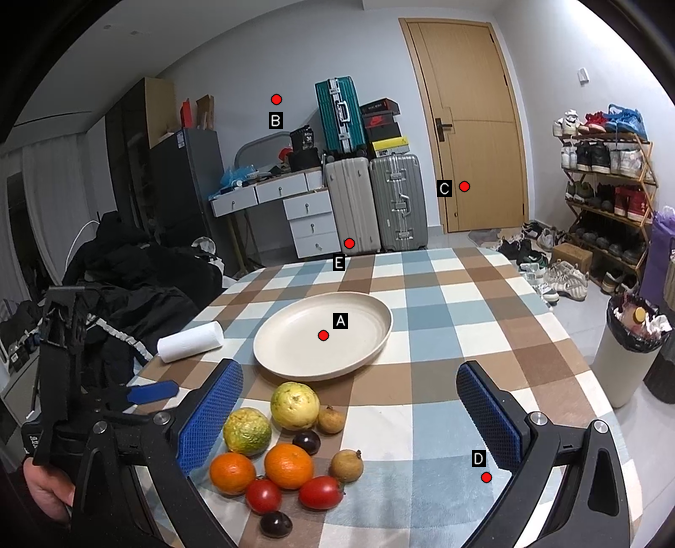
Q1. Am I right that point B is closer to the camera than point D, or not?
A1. no

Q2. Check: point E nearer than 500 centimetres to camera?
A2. yes

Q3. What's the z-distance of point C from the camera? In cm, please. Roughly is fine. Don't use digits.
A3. two hundred thirty-eight centimetres

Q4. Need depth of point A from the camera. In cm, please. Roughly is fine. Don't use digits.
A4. thirty-nine centimetres

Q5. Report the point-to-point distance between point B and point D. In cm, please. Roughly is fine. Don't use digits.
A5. three hundred two centimetres

